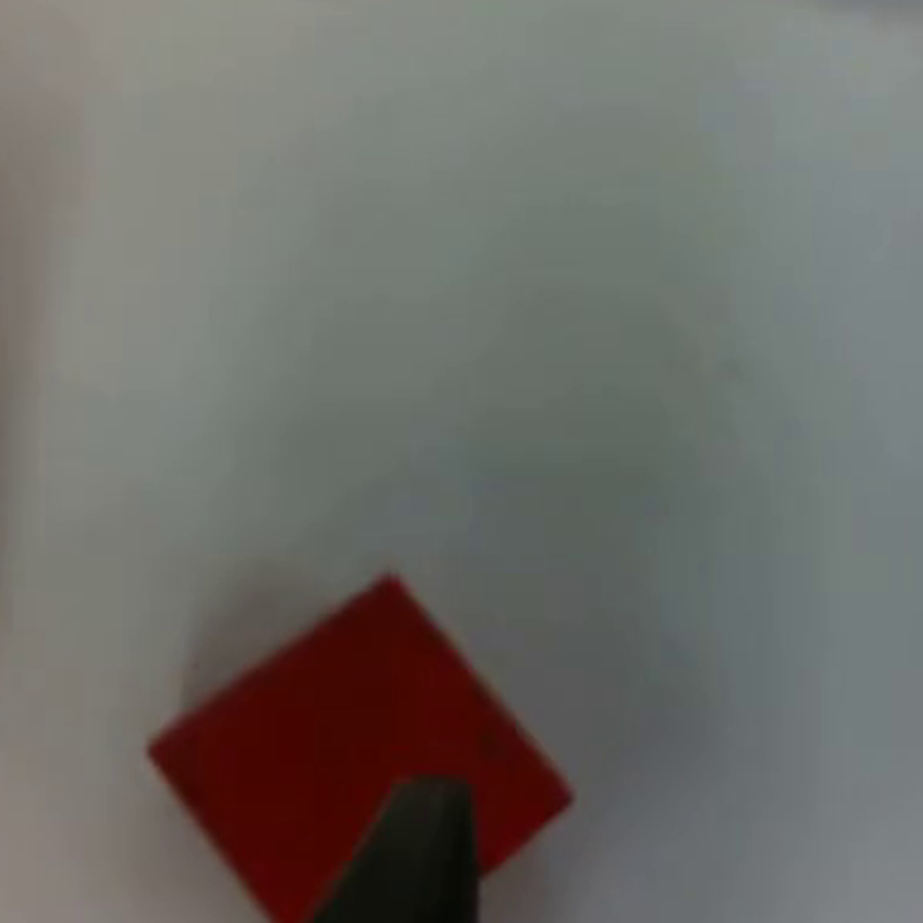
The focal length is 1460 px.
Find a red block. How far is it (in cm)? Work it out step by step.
Location: (358, 749)
Edges: (233, 870), (486, 683)
Span in pixels = √((486 - 233)² + (870 - 683)²) = 315 px
Real span ≈ 4.9 cm
Distance from the camera = focal length · real span / span in pixels = 1460 · 4.9 / 315 = 22.7 cm
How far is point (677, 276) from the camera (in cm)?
33.4
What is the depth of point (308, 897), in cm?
22.0
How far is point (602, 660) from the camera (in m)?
0.293
